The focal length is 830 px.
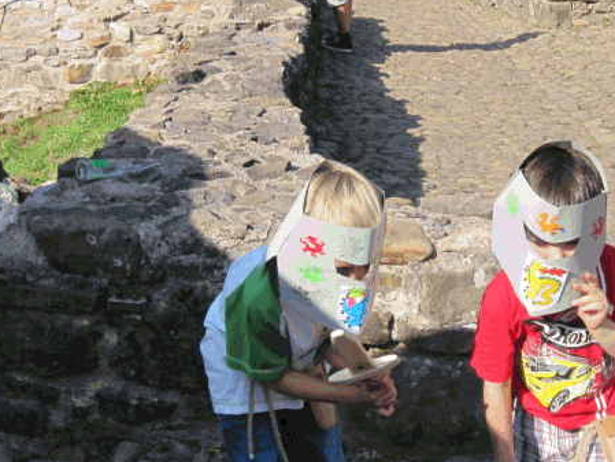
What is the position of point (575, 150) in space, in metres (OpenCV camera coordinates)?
(0.66, -0.20, 2.02)

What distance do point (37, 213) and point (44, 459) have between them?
892mm

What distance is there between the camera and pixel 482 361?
214cm

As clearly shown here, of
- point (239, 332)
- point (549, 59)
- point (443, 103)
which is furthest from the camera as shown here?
point (549, 59)

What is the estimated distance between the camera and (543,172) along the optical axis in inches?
78.0

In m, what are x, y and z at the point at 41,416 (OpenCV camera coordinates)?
(-0.98, 0.69, 3.08)

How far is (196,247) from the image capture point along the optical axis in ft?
9.59

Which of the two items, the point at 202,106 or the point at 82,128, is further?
the point at 82,128

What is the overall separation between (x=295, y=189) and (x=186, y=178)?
503 millimetres

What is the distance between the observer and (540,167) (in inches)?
78.4

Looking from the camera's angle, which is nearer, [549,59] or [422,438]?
[422,438]

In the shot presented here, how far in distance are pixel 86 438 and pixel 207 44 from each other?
13.6ft

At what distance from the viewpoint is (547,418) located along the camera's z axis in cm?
220

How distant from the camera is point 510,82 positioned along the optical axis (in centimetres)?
876

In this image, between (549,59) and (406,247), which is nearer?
(406,247)

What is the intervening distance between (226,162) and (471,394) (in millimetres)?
1656

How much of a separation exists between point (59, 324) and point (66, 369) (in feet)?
0.58

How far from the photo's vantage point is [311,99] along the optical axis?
24.7 feet

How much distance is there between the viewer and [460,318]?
2812 mm

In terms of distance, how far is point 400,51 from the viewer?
10216 millimetres

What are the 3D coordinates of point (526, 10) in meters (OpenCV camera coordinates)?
(3.12, -3.14, 11.76)

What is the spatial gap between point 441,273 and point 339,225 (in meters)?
1.03

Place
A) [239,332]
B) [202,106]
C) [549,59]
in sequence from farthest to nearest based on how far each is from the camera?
[549,59]
[202,106]
[239,332]
